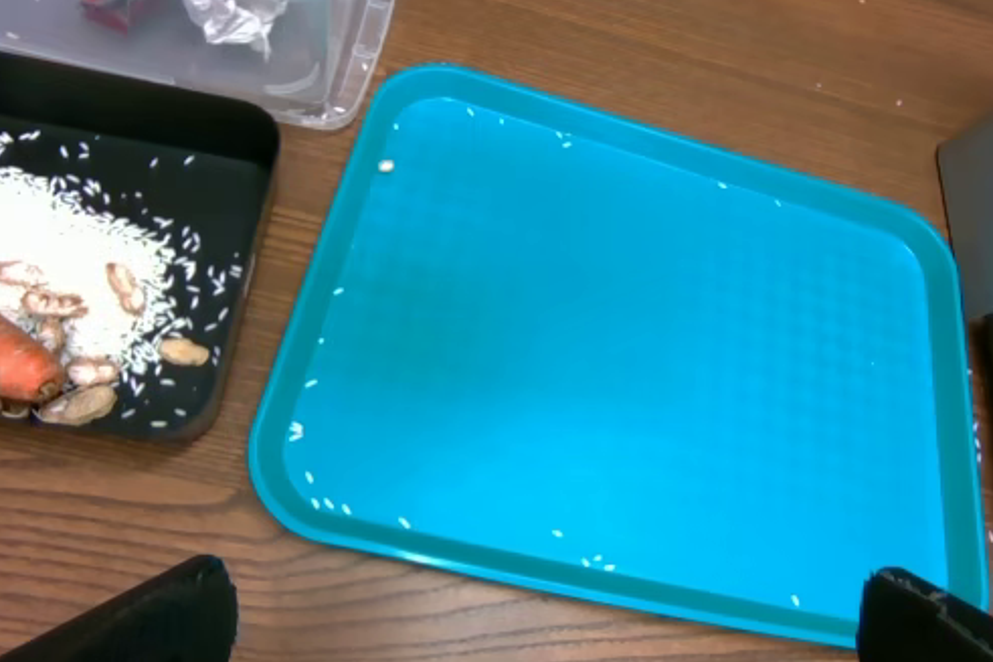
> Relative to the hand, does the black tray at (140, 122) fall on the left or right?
With respect to the fingers, the black tray at (140, 122) is located on the left.
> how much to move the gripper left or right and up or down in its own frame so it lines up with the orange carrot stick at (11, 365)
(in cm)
Aligning the claw with the orange carrot stick at (11, 365) in the end effector's frame takes 23 cm left and 5 cm down.
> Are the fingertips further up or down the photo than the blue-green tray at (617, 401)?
The fingertips are further down in the photo.
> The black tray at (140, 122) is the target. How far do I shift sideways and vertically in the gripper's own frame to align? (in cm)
The alignment correction needed for the black tray at (140, 122) in the tool frame is 22 cm left and 3 cm up.
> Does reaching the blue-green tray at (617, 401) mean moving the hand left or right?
Aligning the TCP with the blue-green tray at (617, 401) requires a shift to the right.
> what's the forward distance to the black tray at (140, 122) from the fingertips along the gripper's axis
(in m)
Along the tool axis, the black tray at (140, 122) sits beyond the tool tip by 0.31 m.
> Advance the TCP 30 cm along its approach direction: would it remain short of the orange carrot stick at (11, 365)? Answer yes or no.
No
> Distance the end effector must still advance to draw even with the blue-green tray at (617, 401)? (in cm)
The fingertips would draw even with the blue-green tray at (617, 401) after a forward move of 26 cm.
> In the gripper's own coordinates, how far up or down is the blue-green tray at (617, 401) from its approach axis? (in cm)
The gripper's vertical error to the blue-green tray at (617, 401), expressed in its own frame, is 12 cm down.
